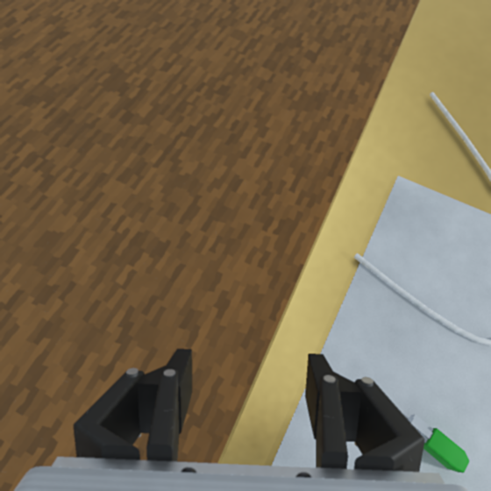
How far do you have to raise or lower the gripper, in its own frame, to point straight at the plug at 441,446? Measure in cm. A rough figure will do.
down: 10 cm
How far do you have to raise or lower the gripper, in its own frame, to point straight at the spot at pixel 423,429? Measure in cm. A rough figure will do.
down: 9 cm
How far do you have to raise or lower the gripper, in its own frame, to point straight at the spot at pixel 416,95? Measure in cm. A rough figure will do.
up: 16 cm
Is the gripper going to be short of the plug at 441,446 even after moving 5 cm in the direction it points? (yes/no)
yes
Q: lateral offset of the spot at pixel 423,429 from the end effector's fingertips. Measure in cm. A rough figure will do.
right: 12 cm
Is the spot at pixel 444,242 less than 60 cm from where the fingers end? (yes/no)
yes
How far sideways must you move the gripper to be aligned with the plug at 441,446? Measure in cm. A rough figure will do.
right: 13 cm
